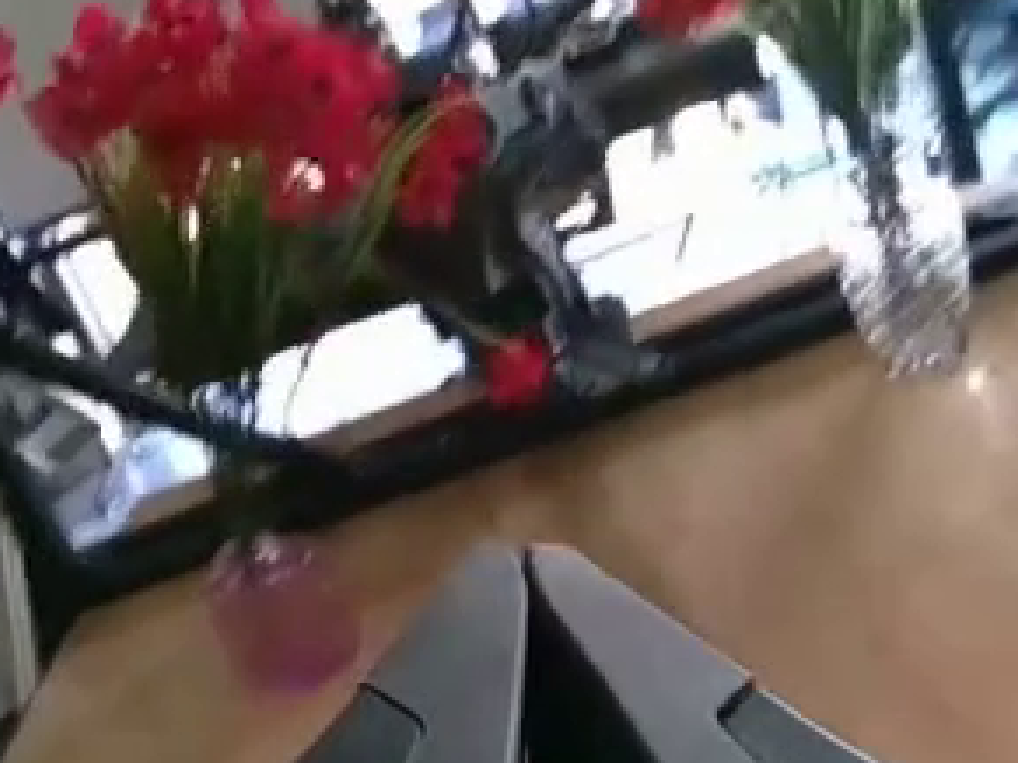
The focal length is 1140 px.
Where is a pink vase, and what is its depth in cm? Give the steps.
Position in the image: (288, 624)
Opposite edges: (240, 541), (321, 685)
Span in pixels = sqrt((321 - 240)^2 + (685 - 541)^2) = 165 px
Physical span: about 8.8 cm
Depth = focal length * physical span / span in pixels = 1140 * 8.8 / 165 = 60.8 cm
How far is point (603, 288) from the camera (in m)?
0.936
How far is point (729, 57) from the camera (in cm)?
107.7
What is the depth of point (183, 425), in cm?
75.7
